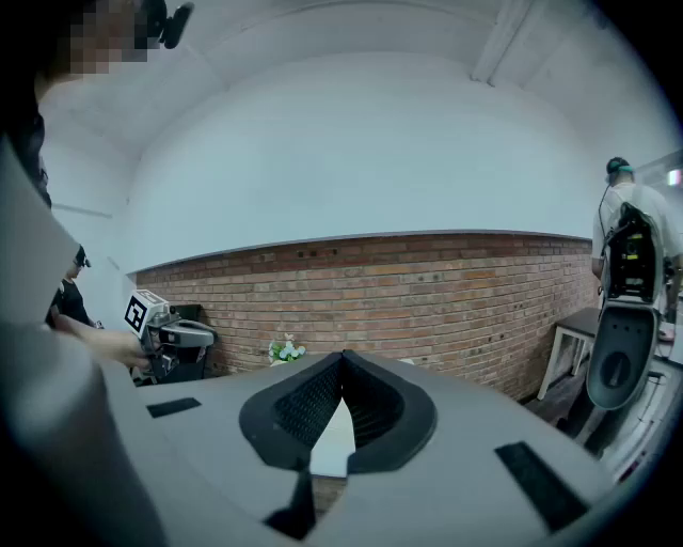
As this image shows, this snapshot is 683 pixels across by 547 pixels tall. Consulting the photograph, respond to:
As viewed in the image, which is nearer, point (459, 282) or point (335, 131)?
point (335, 131)

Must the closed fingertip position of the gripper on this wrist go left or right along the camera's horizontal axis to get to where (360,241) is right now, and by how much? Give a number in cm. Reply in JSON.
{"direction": "right", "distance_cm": 10.2}

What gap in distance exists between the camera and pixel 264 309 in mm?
917

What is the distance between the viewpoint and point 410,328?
82.8 cm

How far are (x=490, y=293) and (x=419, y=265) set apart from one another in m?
0.50

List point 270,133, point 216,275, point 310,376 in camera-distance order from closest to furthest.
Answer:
point 310,376, point 270,133, point 216,275

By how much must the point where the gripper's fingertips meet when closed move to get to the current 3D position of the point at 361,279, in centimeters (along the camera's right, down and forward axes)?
(10.8, -3.1, 74.5)

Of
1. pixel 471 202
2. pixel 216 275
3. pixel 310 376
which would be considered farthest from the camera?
pixel 216 275

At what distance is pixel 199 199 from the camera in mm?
788

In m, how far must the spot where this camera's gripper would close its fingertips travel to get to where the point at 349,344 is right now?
0.83

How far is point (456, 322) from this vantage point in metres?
0.80

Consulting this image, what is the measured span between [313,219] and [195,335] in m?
0.63

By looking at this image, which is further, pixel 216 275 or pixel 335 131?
pixel 216 275

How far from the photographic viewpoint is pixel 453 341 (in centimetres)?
80.1

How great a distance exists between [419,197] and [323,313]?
767 mm

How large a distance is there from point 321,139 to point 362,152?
0.756 feet

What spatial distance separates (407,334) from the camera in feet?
2.72

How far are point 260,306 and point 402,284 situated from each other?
83.6 cm

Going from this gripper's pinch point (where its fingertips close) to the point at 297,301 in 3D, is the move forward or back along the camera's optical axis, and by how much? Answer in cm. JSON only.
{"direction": "forward", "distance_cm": 78.6}

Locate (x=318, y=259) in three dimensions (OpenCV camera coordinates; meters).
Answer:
(-0.130, -0.089, 0.873)

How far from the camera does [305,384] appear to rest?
2.49 inches

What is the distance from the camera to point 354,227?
704 mm

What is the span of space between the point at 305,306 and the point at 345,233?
0.46 m

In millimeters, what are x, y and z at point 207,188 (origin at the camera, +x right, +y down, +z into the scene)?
(-854, -551, 777)

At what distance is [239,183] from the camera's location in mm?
749

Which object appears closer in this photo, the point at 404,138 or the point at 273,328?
the point at 404,138

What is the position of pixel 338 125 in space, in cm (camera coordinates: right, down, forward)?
(-1.8, -80.2, 68.3)
